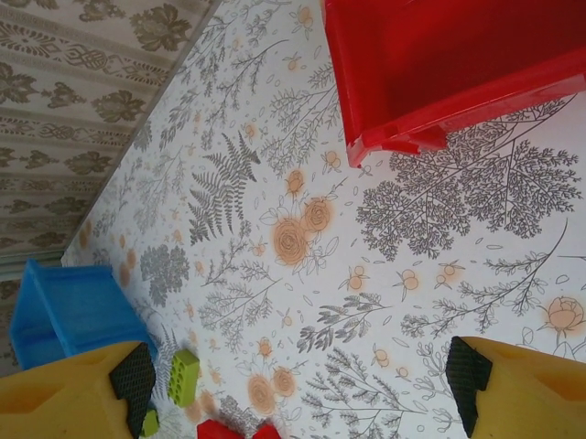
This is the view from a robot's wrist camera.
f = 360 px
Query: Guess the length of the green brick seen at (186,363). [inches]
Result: 2.8 inches
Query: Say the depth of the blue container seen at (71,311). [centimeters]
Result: 47.9 centimeters
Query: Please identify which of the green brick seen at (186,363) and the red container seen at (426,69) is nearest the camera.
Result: the red container
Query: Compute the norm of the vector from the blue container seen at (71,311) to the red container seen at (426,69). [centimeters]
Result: 51.2 centimeters
